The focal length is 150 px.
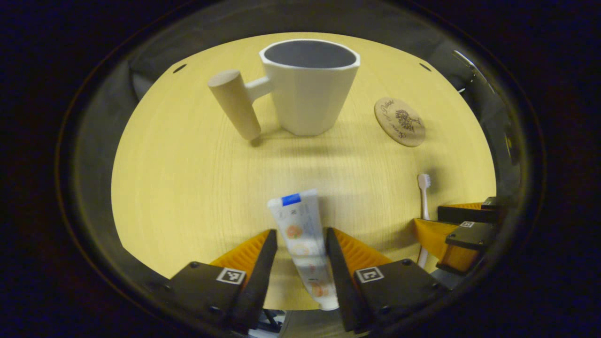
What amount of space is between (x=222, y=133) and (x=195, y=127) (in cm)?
6.4

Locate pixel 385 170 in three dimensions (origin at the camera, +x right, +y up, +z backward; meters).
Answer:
(0.102, 0.000, -0.159)

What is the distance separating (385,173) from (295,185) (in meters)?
0.108

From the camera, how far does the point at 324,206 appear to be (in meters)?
0.148

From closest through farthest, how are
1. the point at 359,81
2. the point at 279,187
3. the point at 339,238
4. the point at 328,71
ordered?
the point at 328,71
the point at 339,238
the point at 279,187
the point at 359,81

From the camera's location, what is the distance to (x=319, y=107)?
11.5 centimetres

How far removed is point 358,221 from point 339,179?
0.187 ft

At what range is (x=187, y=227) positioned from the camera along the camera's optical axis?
0.464 ft

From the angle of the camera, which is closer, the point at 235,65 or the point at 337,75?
the point at 337,75

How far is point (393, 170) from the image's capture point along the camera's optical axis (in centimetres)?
15.9

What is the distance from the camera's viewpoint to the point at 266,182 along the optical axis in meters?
0.157

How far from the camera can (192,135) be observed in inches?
7.08

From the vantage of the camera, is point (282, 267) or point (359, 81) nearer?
point (282, 267)

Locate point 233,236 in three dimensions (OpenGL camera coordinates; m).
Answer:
(-0.075, -0.085, -0.140)

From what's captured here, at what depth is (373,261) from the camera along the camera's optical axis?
7.4 centimetres

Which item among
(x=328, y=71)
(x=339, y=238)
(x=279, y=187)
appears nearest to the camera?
(x=328, y=71)

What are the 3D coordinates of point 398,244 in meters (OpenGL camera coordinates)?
(0.121, -0.104, -0.133)

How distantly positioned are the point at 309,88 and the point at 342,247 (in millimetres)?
138

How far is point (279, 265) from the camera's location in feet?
0.432

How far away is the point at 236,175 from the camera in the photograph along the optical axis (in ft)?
0.525

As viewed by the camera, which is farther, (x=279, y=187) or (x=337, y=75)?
(x=279, y=187)

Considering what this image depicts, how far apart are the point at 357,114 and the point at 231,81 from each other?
167 mm

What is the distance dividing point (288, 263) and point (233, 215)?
8.7cm
